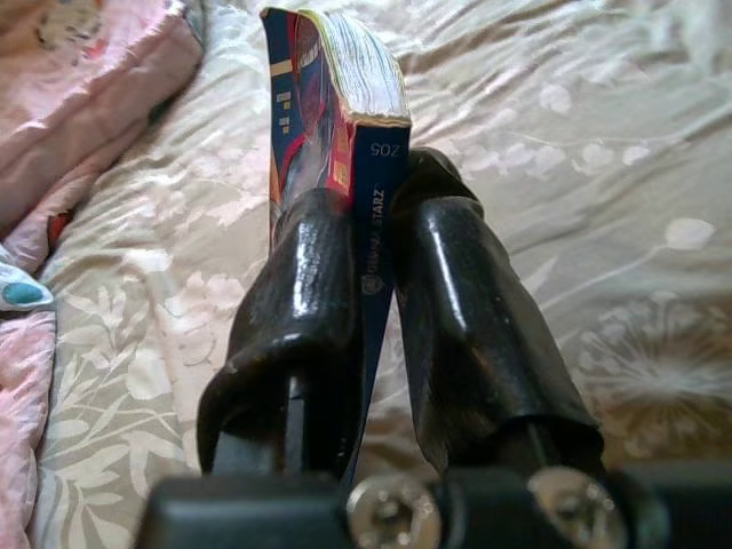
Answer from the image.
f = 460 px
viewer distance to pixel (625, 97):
313 mm
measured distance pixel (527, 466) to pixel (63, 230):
547 mm
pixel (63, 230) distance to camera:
486 mm
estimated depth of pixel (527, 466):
66 mm
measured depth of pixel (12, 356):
365 mm
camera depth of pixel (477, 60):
399 mm
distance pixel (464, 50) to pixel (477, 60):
22 mm
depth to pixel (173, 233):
418 mm
